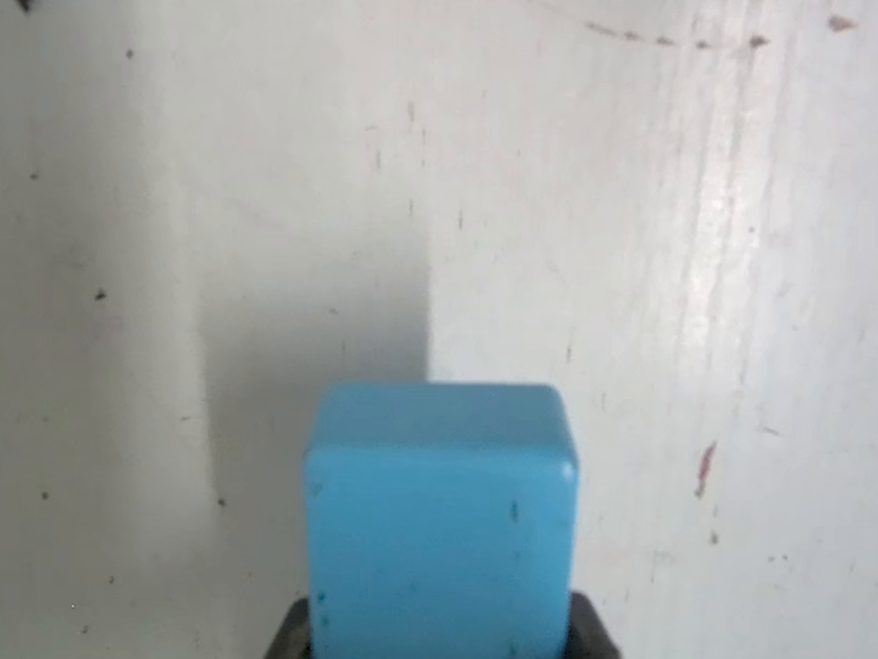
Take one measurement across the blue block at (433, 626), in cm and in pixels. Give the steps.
Actual size ≈ 2.8 cm
Edge pixels: (313, 626), (567, 626)
Size in the image = 567 - 313 = 254 px
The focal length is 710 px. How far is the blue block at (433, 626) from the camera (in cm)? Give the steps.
Distance = focal length × actual size / size in the image = 710 × 2.8 / 254 = 7.8 cm
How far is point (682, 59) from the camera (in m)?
0.10
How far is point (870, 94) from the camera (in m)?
0.10
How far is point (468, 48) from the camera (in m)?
0.10
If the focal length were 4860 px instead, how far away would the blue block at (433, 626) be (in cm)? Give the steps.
Distance = focal length × actual size / size in the image = 4860 × 2.8 / 254 = 53.6 cm
